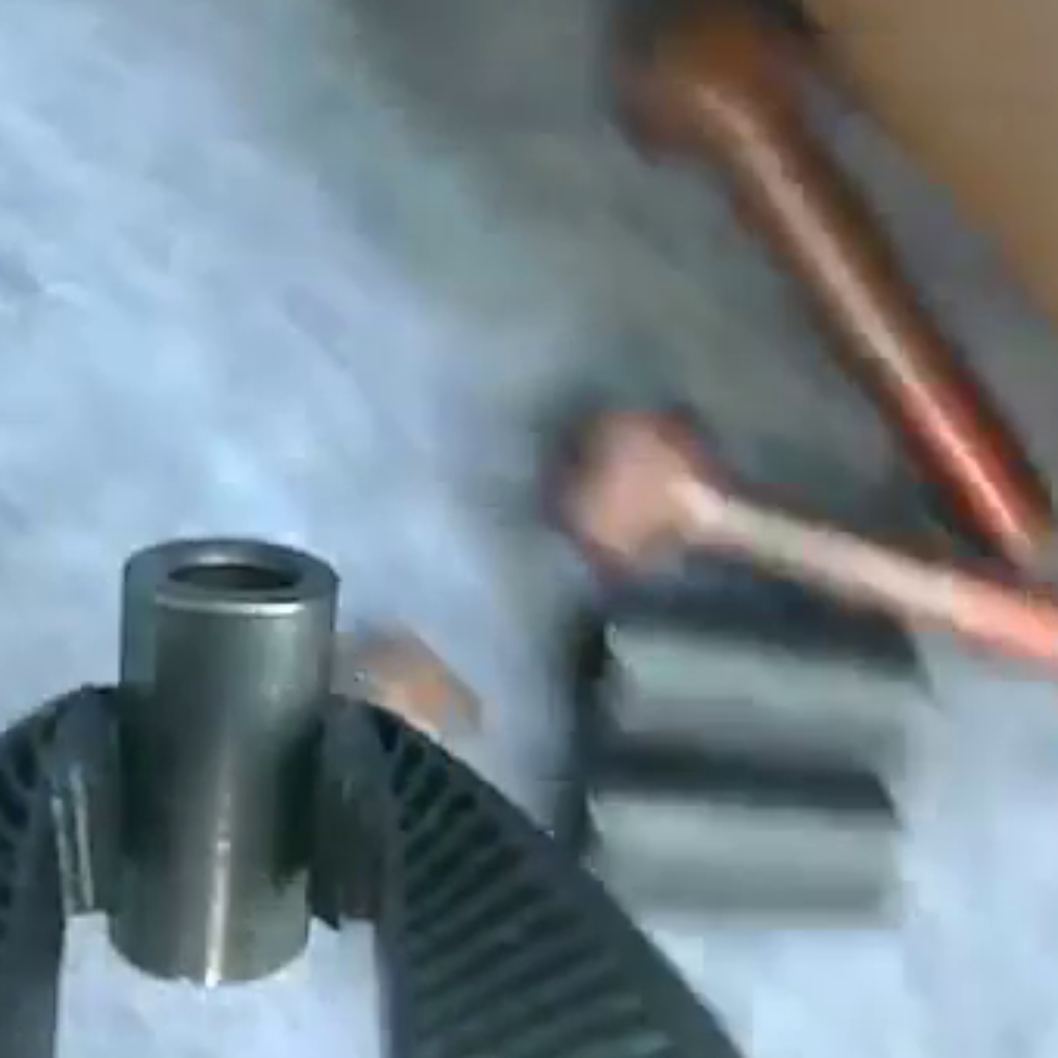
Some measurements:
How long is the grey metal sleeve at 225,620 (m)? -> 0.036 m
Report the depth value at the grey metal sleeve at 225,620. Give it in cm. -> 11.1 cm
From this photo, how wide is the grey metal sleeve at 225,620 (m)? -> 0.016 m
